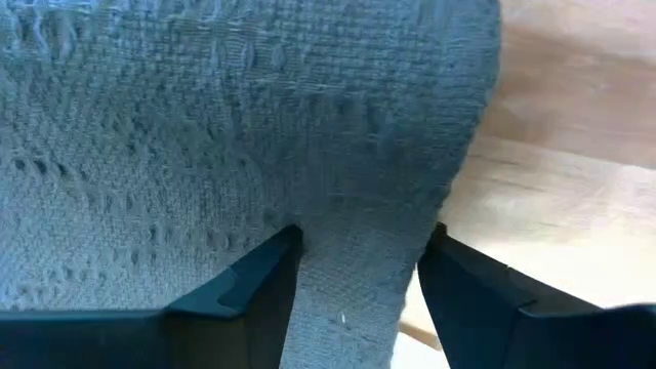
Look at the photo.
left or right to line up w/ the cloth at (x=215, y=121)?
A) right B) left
B) left
